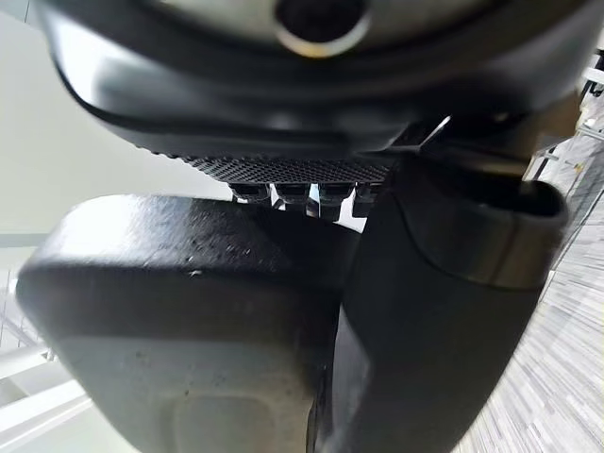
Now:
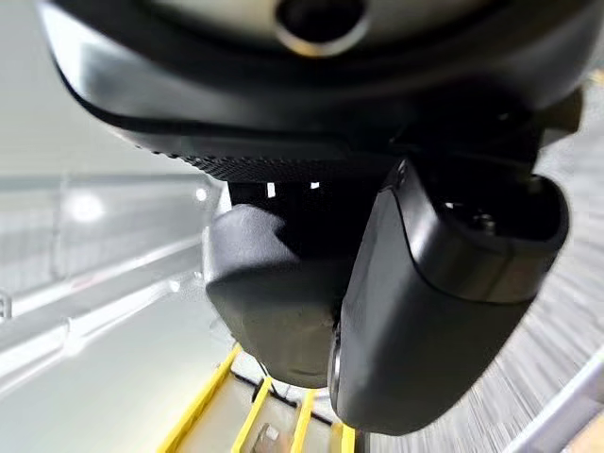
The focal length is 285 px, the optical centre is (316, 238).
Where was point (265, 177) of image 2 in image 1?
on the gripper
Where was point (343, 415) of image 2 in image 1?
out of view
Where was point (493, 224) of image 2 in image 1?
on the gripper
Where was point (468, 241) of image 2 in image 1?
on the gripper
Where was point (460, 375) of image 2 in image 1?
on the gripper
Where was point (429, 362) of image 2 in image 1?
on the gripper
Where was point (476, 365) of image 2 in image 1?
on the gripper
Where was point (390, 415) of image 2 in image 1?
on the gripper
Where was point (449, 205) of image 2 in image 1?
on the gripper
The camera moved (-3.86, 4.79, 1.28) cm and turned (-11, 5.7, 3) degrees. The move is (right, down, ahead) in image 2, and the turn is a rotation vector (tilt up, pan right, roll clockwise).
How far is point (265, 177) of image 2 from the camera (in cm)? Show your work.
In image 1: it moves with the camera, so can't triangulate
Depth ≈ 8.9 cm
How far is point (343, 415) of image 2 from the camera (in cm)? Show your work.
In image 1: out of view, so can't triangulate
Depth ≈ 9.4 cm
